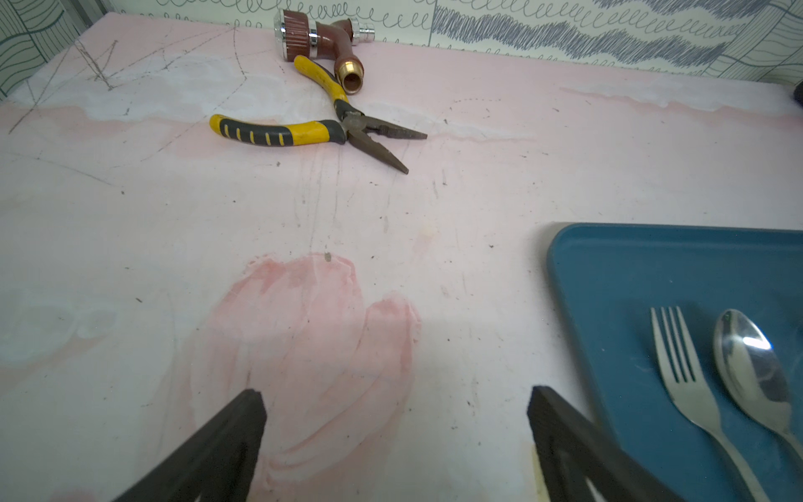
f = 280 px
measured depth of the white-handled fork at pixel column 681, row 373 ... 14.7 cm.
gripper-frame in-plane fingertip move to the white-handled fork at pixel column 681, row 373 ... 14.9 cm right, then 3.4 cm down.
